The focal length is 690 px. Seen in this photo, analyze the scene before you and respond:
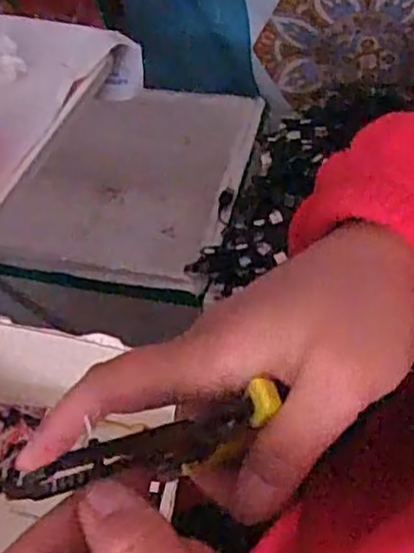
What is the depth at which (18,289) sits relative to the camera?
0.867 meters

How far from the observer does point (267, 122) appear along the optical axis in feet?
3.217

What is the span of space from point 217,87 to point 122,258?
336mm

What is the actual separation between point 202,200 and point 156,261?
0.133m

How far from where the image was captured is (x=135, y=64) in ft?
2.116

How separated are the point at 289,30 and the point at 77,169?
42.8cm

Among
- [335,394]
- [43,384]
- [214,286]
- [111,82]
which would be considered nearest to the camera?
[335,394]

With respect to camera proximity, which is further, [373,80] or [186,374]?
[373,80]

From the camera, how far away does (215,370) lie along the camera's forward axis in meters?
0.231

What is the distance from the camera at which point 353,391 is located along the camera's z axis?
8.73 inches

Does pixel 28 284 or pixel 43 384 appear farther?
pixel 28 284

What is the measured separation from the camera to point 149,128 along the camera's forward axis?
104.8 centimetres

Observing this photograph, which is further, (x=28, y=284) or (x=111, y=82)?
(x=28, y=284)

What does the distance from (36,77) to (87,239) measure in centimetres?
58.8

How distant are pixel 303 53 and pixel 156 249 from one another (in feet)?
1.379

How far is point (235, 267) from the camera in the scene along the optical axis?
775 millimetres

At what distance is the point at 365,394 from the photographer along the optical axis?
0.728ft

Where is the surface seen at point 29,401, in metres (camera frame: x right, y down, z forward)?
(-0.103, 0.072, 0.430)

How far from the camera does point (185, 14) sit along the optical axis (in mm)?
891

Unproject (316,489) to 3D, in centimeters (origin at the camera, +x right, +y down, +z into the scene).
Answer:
(3.6, 6.9, 23.0)

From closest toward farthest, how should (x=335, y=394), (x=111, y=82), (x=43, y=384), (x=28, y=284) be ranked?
(x=335, y=394)
(x=43, y=384)
(x=111, y=82)
(x=28, y=284)

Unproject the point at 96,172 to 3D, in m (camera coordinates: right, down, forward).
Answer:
(-0.173, -0.166, 1.105)

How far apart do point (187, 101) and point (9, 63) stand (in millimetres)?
452
